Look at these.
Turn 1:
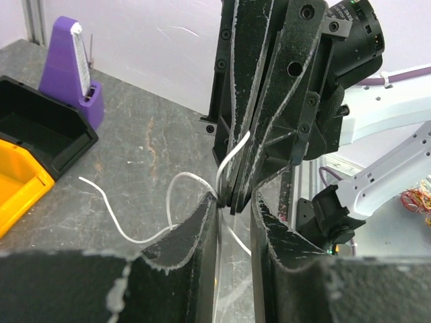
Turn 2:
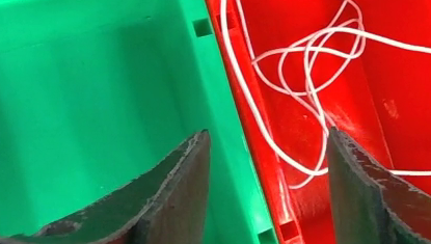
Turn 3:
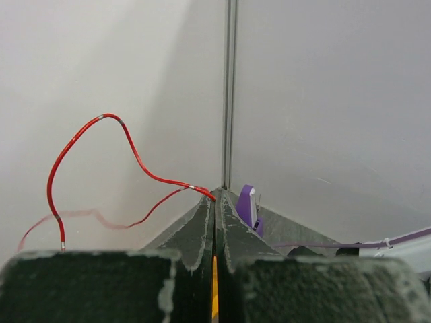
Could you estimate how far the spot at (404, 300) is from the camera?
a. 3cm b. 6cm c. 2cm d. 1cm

a

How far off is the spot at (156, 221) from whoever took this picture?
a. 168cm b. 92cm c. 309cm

b

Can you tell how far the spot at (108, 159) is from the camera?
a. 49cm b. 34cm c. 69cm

c

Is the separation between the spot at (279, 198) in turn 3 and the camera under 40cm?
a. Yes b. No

b

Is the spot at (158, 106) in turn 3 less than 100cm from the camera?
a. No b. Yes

b

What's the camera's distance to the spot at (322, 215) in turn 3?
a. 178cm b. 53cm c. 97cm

c

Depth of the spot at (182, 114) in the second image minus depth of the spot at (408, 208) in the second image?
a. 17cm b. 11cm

a

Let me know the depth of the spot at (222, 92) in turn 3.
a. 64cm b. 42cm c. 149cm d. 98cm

d

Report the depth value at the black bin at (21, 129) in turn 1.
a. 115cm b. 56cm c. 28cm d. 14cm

b

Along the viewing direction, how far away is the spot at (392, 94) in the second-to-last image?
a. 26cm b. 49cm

a

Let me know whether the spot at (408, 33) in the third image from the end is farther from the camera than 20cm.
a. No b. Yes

b

